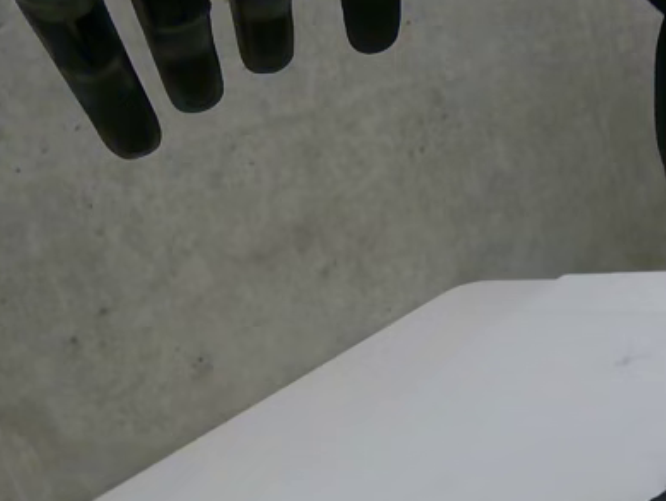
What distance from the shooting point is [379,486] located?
0.502 metres

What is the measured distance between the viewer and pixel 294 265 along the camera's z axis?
835 mm

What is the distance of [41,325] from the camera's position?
0.654 metres

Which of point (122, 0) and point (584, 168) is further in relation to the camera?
point (584, 168)

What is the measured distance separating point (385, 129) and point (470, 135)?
0.182 meters

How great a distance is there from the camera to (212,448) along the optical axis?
69.4cm

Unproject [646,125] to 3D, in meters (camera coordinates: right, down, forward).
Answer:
(0.684, -0.274, 1.432)

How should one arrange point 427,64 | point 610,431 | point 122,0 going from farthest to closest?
point 427,64
point 122,0
point 610,431

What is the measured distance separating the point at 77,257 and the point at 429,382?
0.369 meters

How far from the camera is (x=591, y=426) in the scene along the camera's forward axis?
19.11 inches

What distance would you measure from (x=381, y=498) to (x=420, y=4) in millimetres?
753

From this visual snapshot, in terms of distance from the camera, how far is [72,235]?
67.8 centimetres

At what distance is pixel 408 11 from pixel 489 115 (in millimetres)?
215

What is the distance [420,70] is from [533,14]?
32.3 centimetres

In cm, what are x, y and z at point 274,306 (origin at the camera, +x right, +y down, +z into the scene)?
(-7.0, 6.9, 81.4)

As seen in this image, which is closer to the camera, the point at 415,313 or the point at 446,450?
the point at 446,450

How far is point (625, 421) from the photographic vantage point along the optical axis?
475 mm

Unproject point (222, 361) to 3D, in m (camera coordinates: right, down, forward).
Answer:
(-0.124, 0.127, 0.766)

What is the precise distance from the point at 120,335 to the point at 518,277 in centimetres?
67.5

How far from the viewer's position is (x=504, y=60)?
3.662 ft

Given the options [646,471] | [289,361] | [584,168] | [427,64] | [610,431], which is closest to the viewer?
[646,471]

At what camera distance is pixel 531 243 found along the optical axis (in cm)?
114.5

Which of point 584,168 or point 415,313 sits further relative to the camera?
point 584,168
